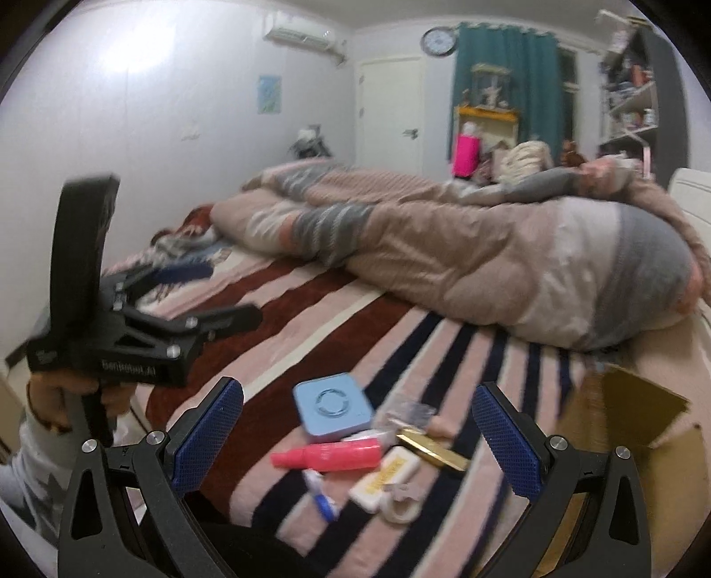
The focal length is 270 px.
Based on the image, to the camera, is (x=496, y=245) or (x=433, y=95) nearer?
(x=496, y=245)

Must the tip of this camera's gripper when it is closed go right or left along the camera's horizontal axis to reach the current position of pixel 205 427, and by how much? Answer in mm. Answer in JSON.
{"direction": "left", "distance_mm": 54}

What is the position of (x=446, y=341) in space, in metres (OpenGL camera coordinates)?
(0.155, -0.065, -0.445)

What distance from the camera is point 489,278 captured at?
1.438ft

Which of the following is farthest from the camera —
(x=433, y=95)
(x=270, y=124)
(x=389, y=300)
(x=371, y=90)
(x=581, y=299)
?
(x=371, y=90)

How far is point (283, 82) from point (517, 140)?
2.36 metres

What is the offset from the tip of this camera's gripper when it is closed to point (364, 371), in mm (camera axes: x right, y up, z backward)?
(12, -60, -254)

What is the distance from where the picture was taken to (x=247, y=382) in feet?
1.16

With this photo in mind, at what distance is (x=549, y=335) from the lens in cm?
39.4

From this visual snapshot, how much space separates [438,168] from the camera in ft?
8.98

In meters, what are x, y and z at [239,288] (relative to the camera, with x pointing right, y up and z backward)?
(-0.252, 0.033, -0.558)

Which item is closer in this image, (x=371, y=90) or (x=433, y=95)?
(x=433, y=95)

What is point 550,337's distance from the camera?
0.40 meters

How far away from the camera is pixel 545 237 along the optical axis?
372mm

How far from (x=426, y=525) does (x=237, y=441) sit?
230 millimetres

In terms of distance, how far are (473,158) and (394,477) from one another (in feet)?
8.85

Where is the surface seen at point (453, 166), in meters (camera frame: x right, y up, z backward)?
(0.967, 1.346, -2.315)

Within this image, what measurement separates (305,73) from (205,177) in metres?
1.58

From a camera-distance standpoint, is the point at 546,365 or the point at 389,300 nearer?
the point at 546,365

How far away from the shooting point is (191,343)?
0.12m

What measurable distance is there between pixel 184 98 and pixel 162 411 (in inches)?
88.40

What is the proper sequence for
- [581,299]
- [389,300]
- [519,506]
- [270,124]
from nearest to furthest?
[519,506]
[581,299]
[389,300]
[270,124]

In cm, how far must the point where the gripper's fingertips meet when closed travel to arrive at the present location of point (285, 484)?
20.1

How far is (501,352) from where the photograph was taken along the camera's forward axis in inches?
16.48

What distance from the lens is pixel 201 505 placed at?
0.20 metres

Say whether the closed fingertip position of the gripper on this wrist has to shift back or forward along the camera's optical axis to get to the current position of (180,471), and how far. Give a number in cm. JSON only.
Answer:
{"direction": "back", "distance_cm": 7.1}

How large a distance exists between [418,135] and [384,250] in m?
2.88
